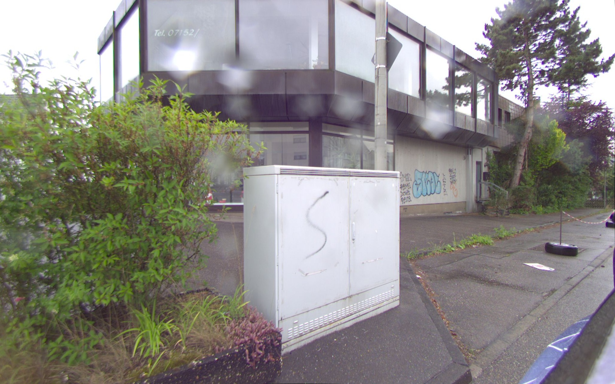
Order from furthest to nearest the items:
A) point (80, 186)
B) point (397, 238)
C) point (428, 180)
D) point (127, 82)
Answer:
point (428, 180) → point (397, 238) → point (127, 82) → point (80, 186)

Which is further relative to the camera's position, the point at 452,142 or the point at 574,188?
the point at 574,188

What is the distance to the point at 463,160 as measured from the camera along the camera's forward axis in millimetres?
17530

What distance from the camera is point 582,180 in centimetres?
2384

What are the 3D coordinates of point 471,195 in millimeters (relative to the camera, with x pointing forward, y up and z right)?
(17872, -377, 9462)

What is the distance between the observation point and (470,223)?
11703 millimetres

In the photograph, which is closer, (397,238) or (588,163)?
(397,238)

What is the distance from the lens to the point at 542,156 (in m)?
19.0

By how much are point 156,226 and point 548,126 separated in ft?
72.8

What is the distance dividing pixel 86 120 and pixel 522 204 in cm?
2105

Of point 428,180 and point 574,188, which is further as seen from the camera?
point 574,188

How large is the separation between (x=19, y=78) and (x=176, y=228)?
6888 mm

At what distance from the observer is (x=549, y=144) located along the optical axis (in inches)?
756

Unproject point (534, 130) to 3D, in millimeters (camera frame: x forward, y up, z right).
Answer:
(18688, 3298, 13577)

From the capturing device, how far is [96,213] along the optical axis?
76.9 inches

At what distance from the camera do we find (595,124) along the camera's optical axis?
75.8 feet

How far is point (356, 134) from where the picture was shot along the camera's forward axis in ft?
39.6

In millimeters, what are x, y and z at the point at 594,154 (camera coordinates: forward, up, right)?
(23287, 2392, 21349)

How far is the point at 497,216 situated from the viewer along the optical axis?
15190 mm

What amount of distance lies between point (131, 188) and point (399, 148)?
12.7 meters

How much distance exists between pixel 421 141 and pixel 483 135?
4.13 metres

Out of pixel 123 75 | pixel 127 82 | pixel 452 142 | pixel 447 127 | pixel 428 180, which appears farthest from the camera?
pixel 452 142

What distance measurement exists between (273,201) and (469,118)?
1496 cm
